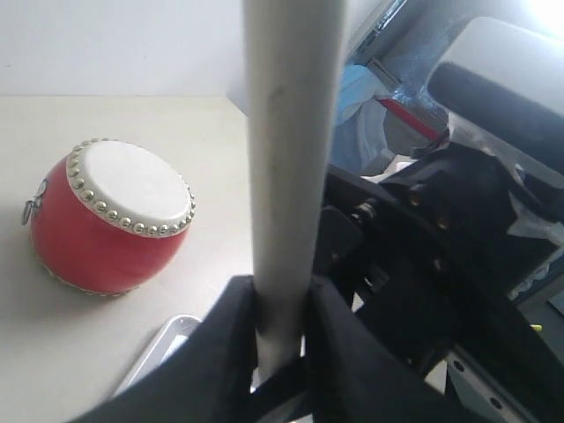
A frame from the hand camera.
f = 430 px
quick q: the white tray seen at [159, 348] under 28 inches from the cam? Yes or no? Yes.
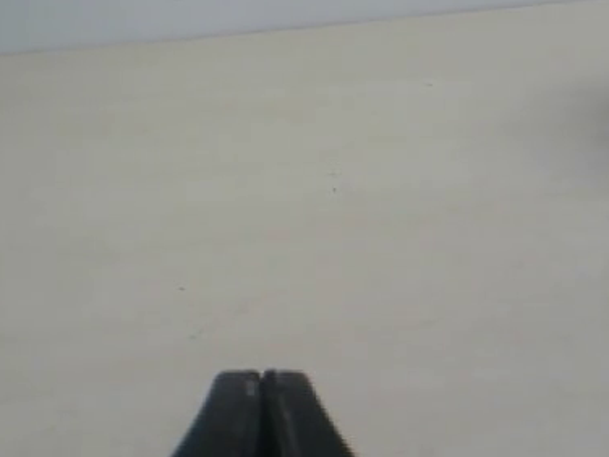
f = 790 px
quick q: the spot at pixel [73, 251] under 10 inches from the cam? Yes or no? No.
